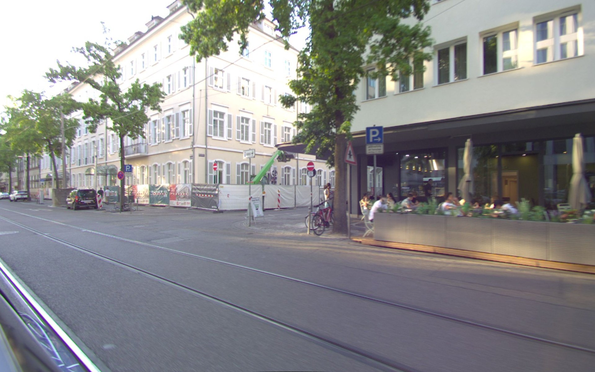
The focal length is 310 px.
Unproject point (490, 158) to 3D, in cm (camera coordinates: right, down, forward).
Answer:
(1063, -139, 1661)

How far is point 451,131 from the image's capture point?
1133cm

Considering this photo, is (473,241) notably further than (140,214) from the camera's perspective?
No

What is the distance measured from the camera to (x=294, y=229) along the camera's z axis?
11.9 metres

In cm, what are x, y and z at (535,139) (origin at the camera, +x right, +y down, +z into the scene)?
(831, -150, 1058)

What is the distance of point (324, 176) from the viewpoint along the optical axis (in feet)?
122

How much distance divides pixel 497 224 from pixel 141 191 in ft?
95.7

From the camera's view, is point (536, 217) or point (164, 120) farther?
point (164, 120)

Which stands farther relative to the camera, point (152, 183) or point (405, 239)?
point (152, 183)

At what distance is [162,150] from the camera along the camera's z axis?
2796 centimetres

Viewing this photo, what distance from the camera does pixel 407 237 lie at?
8.03 meters

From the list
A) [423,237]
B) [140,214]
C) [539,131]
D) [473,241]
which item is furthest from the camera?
[140,214]

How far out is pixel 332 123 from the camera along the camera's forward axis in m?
11.2

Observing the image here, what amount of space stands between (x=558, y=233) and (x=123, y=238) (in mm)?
11640

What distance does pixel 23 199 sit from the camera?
47.9 metres

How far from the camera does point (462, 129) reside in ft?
35.4

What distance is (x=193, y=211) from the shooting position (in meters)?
23.1

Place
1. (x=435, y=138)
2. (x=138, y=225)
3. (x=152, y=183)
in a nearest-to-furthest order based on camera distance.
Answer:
(x=435, y=138), (x=138, y=225), (x=152, y=183)

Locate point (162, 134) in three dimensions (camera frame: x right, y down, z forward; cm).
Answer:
(-1178, -445, 2792)

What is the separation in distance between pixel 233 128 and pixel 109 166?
18770mm

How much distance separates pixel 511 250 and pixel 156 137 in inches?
1147

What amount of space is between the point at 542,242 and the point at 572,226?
0.57 meters

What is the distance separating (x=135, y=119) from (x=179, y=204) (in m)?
7.03
